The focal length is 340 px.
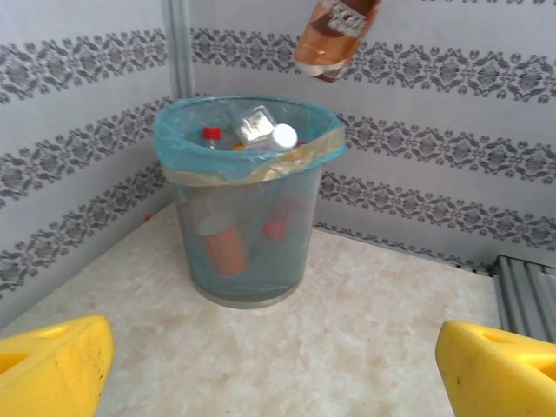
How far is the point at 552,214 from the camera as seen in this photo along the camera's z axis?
618 mm

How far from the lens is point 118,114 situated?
0.646 m

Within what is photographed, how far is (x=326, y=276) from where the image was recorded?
631 mm

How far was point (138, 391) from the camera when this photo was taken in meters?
0.440

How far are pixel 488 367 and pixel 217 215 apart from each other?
40.4 centimetres

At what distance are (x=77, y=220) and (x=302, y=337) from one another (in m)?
0.446

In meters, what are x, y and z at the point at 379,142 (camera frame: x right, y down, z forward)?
(0.213, -0.138, 0.678)

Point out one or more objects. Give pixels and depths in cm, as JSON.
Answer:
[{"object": "metal corner post", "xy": [178, 48], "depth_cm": 71.9}, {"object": "bin", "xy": [248, 200], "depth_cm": 43.9}]

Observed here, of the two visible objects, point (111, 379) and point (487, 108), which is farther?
point (487, 108)

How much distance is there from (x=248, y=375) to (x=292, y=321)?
0.114m

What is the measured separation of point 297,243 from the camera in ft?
1.734

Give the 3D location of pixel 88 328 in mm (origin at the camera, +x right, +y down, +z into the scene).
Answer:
(-45, 29, 83)

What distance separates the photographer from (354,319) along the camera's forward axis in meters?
0.550

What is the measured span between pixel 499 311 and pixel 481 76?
1.292 feet

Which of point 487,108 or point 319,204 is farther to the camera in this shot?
point 319,204

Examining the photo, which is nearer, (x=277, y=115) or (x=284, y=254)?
(x=284, y=254)

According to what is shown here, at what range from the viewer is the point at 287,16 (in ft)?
2.055

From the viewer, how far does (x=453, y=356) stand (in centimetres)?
8.7
